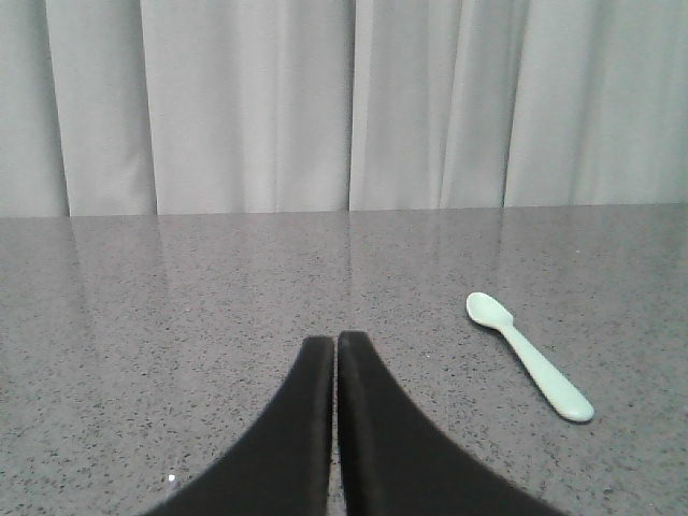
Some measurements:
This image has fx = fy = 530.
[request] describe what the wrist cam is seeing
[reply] A speckled grey surface stretches back to a pale hanging curtain. A pale mint-coloured spoon lies on the right side, and the dark gripper fingers poke in from the bottom centre. The rest of the surface looks clear.
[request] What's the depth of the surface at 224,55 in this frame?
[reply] ~27.5 inches.
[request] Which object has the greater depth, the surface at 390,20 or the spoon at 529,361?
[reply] The surface at 390,20.
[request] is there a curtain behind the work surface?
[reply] Yes, a pale curtain hangs along the back edge.
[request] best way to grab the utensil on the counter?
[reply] Pinch across the middle of the handle.
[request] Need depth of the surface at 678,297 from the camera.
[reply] ~18.5 inches.
